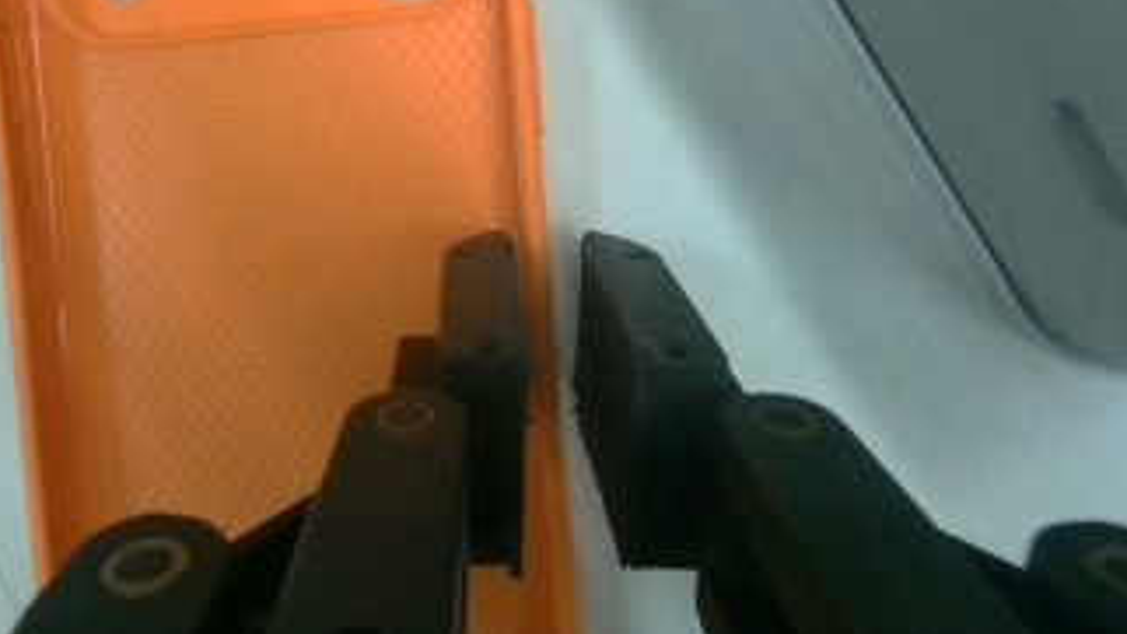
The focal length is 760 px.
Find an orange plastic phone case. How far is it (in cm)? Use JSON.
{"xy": [260, 124], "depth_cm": 9.8}
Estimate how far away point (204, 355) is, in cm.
9.9
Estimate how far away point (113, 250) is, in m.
0.099
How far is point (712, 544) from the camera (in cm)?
7.2
